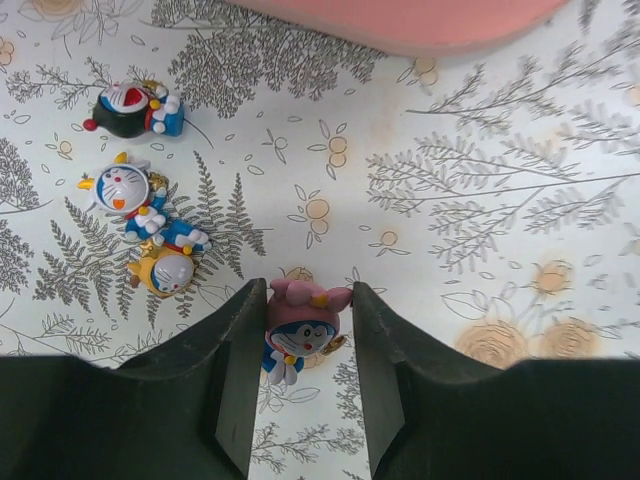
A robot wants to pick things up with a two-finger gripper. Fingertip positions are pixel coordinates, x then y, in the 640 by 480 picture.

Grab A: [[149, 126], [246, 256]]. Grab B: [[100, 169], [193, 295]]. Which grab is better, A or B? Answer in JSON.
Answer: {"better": "B", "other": "slips"}

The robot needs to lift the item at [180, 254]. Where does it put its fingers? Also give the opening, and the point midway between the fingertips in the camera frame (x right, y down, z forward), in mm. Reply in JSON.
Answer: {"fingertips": [[129, 247], [185, 189]], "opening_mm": 50, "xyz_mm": [-89, -14, 224]}

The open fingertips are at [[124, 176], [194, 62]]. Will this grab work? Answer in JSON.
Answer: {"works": false, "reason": "blocked"}

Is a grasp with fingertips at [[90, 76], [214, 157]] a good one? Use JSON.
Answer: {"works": true}

